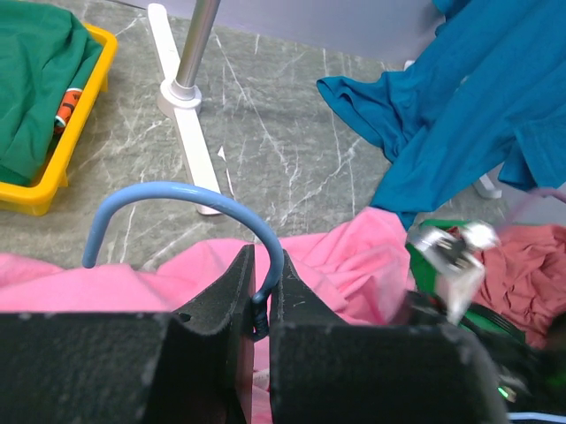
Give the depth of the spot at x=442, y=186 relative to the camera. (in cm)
53.4cm
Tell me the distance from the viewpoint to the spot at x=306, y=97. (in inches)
24.1in
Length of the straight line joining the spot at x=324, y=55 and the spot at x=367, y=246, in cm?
44.5cm
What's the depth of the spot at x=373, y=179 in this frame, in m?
0.578m
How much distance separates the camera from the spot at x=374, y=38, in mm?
736mm
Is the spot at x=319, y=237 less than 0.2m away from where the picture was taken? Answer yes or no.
no
